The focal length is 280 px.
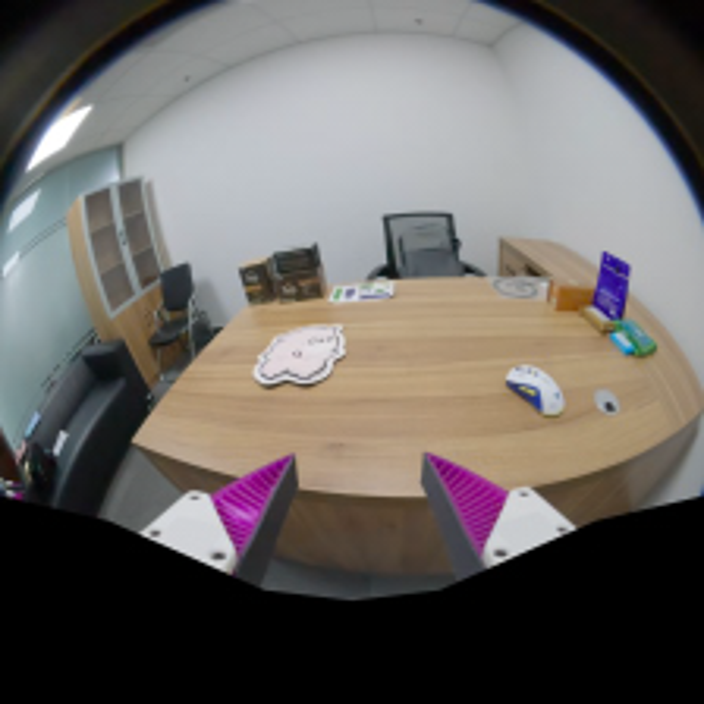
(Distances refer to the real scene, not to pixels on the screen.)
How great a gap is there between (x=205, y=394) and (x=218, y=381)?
0.045 m

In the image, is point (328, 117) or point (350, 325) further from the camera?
point (328, 117)

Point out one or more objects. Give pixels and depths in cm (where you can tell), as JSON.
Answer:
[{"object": "purple box", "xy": [611, 287]}, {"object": "wooden cabinet", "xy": [121, 240]}, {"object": "pale mouse mat", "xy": [300, 356], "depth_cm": 58.0}, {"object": "black office chair", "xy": [422, 246], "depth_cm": 135.6}, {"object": "wooden conference table", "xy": [378, 394], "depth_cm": 46.1}]

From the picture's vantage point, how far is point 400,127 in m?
1.331

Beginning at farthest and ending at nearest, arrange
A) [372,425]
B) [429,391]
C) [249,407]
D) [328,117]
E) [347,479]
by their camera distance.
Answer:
[328,117] → [249,407] → [429,391] → [372,425] → [347,479]

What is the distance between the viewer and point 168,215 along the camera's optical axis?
1901 millimetres

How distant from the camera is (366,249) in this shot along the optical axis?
1907mm

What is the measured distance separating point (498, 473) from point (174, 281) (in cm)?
250.1

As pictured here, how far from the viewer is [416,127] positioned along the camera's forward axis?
4.293 feet

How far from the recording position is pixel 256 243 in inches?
78.93

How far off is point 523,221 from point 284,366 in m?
1.905

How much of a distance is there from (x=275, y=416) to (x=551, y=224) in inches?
83.44

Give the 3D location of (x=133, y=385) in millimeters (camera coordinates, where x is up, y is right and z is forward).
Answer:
(-227, -1479, 1399)

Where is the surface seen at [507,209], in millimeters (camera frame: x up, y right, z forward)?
(988, 1076, 1491)

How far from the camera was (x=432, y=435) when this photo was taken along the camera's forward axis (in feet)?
1.218

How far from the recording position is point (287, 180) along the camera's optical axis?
1.685m

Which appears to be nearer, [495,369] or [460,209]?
[495,369]

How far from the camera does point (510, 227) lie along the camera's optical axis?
1558 mm
